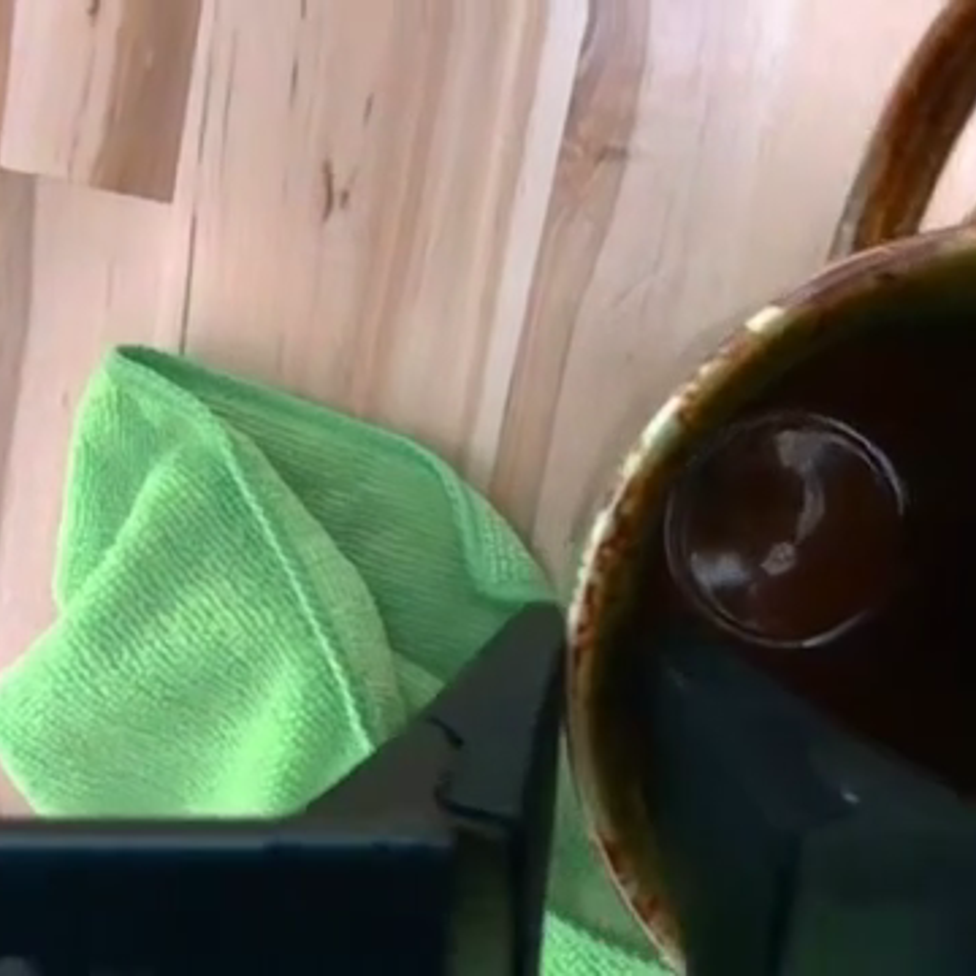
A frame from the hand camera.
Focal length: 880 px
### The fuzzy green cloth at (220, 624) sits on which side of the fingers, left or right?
Hmm, left.

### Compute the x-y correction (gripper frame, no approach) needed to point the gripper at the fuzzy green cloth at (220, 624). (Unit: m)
It's 0.075 metres to the left and 0.032 metres down in the gripper's frame.

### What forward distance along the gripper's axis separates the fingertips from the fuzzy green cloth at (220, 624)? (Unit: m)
0.066 metres.

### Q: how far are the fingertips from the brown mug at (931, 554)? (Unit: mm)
About 74 millimetres.

